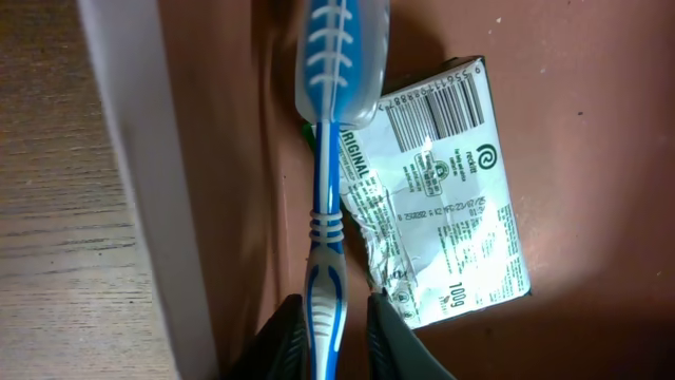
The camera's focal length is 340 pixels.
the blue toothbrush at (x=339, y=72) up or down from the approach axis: up
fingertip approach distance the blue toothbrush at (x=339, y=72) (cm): 2.0
